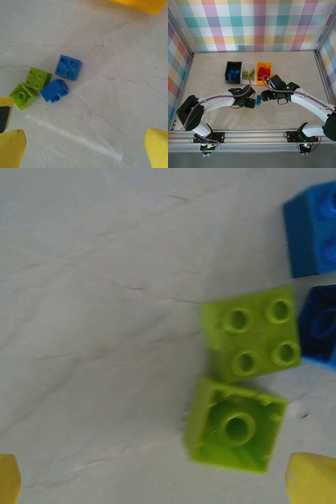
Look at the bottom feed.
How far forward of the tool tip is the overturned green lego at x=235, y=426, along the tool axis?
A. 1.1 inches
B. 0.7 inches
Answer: A
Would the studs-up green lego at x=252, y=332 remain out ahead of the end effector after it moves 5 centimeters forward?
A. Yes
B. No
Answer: B
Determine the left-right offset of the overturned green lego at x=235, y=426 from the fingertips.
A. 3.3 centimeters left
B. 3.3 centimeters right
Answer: B
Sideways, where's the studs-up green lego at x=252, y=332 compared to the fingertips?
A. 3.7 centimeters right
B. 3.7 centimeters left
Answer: A
